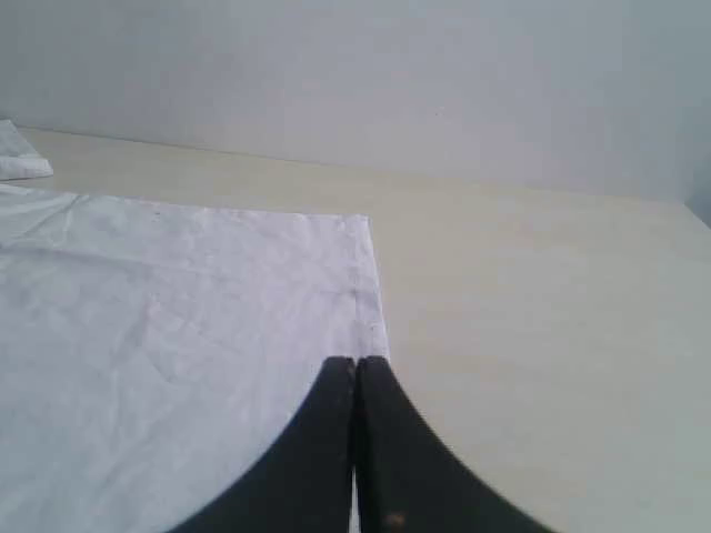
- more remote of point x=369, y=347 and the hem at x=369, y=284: hem at x=369, y=284
